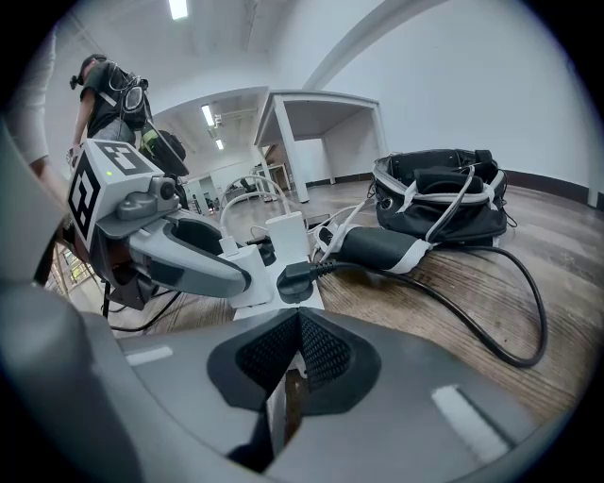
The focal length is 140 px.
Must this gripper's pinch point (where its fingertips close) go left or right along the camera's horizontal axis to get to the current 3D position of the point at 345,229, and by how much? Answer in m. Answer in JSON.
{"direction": "right", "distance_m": 0.052}

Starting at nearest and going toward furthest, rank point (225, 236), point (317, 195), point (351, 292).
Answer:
point (225, 236), point (351, 292), point (317, 195)

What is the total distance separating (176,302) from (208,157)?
6789 mm

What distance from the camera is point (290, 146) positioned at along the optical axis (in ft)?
2.63

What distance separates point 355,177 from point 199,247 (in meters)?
1.88

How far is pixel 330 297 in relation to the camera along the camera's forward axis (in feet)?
0.54

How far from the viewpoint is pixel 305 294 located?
0.14m

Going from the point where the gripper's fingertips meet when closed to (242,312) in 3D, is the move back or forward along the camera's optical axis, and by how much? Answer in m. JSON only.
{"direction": "forward", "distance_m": 0.025}

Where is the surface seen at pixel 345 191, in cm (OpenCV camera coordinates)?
(32.1, -34.0, 97.1)

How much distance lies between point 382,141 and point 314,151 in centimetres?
134.1

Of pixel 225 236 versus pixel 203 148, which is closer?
pixel 225 236

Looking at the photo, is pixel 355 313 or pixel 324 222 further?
pixel 324 222

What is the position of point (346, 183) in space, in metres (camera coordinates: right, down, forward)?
(0.547, -0.669, 1.601)

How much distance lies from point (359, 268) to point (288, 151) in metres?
0.91

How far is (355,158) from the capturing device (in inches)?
59.24

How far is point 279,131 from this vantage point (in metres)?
1.22

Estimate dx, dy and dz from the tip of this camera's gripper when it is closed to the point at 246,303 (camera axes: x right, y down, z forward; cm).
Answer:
(-4.7, 1.0, 2.2)

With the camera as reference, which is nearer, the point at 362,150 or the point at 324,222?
the point at 324,222

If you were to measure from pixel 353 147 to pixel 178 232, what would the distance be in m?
1.86

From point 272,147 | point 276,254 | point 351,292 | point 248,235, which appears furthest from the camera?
point 272,147

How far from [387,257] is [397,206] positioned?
179 millimetres

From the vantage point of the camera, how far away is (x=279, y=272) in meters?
0.19

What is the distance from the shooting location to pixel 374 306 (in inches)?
5.33

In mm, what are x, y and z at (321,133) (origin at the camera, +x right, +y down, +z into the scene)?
(280, -1473, 1707)

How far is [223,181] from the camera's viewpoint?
528.1 cm

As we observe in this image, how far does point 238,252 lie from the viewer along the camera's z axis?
12.3cm

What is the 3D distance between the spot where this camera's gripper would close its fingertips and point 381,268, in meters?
0.09
